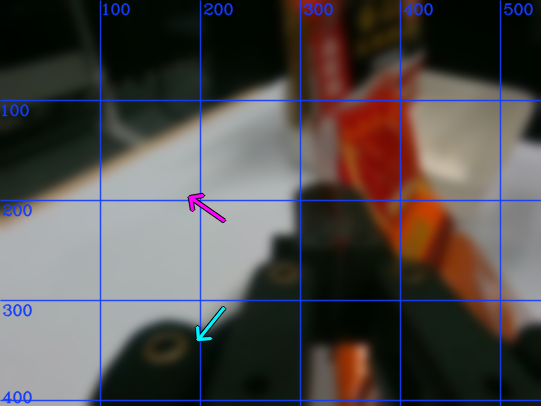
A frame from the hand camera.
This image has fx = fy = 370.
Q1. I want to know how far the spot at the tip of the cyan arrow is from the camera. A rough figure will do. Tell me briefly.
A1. Roughly 6 cm from the viewpoint.

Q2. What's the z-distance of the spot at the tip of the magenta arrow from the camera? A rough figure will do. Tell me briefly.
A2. Depth: 40 cm.

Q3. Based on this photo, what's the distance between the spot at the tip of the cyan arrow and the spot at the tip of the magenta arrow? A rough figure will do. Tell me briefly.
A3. ~34 cm

